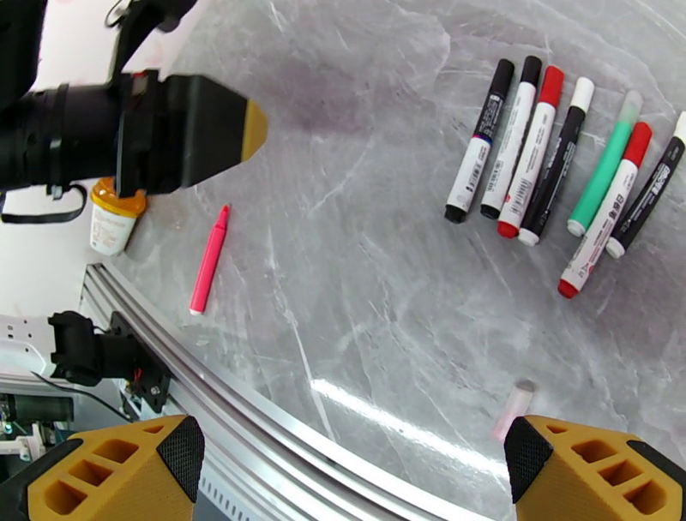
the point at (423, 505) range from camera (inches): 9
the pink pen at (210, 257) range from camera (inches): 15
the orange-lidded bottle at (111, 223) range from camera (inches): 17
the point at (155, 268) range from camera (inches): 17
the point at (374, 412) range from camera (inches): 10
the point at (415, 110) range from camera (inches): 11
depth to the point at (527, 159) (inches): 9
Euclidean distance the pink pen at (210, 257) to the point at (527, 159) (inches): 12
